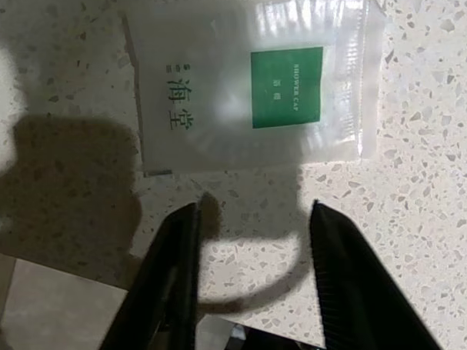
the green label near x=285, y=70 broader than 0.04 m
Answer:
No.
